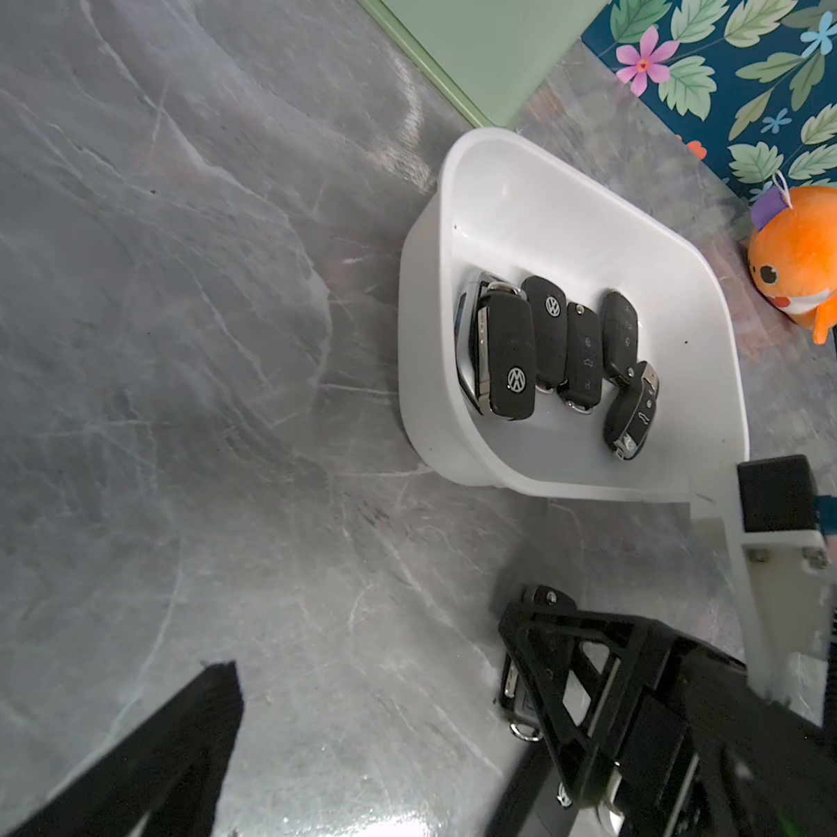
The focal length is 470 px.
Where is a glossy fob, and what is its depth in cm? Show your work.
Pixel: (503, 329)
Edges: (499, 281), (507, 418)
Apparent size = sqrt((507 - 499)**2 + (418 - 281)**2) = 137 px
True size ~ 7.2 cm
Distance = focal length * true size / apparent size = 470 * 7.2 / 137 = 24.7 cm
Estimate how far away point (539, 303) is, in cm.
28.6
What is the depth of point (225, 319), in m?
0.195
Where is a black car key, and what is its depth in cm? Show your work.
Pixel: (582, 388)
Edges: (577, 410), (589, 308)
Apparent size = sqrt((589 - 577)**2 + (410 - 308)**2) = 103 px
True size ~ 6.5 cm
Distance = focal length * true size / apparent size = 470 * 6.5 / 103 = 29.7 cm
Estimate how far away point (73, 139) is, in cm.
17.6
